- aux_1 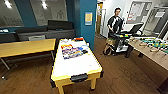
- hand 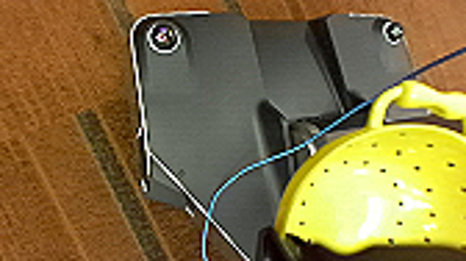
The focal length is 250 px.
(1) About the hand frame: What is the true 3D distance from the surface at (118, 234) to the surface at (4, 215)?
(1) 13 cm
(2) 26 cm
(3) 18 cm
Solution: 2
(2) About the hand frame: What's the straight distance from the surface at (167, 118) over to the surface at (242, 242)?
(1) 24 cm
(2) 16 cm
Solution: 1
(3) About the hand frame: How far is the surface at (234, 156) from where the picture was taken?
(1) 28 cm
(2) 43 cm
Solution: 2
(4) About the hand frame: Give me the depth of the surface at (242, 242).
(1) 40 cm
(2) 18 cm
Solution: 1
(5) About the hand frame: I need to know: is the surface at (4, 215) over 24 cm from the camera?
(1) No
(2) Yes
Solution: 2
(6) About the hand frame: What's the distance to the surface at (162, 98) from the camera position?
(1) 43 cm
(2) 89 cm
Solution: 1
